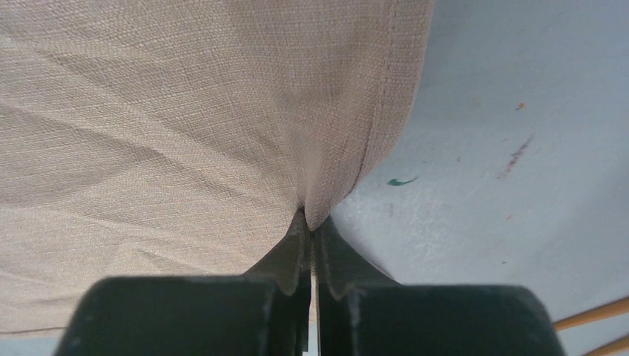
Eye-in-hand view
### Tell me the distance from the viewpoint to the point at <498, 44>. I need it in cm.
9.7 cm

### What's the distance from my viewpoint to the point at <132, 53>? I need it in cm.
9.6 cm

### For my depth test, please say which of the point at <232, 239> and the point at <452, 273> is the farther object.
The point at <452, 273>

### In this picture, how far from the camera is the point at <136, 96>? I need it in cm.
10.6 cm

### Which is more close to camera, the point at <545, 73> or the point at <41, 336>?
The point at <545, 73>

